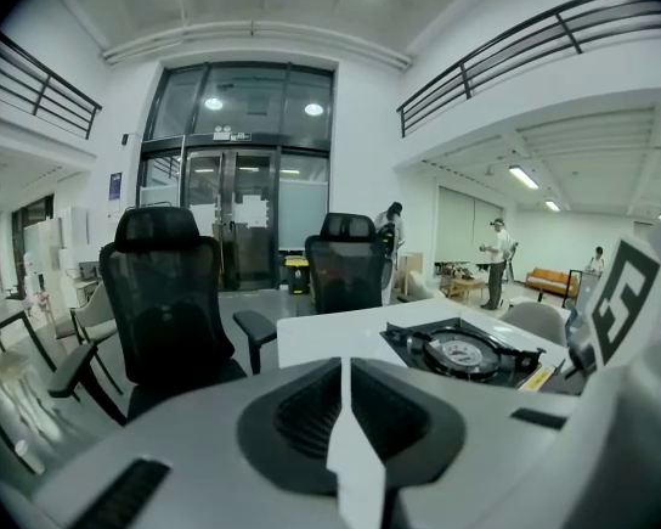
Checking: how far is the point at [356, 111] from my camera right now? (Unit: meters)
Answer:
2.76m
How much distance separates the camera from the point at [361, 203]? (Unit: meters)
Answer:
3.09m
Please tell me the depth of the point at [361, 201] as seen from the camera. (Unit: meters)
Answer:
3.08m
